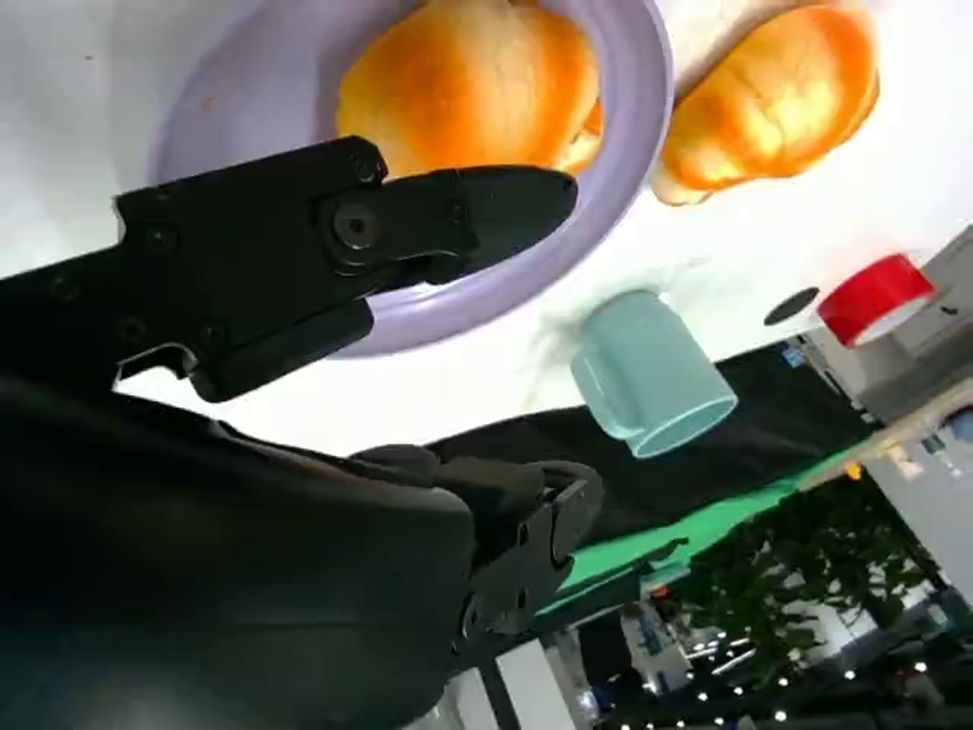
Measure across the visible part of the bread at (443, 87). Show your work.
Actual size ≈ 8.2 cm
Edges: (340, 90), (598, 83)
Size in pixels = √((598 − 340)² + (90 − 83)²) = 258 px
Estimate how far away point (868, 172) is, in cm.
40.7
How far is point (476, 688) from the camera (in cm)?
152.6
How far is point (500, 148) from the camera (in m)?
0.180
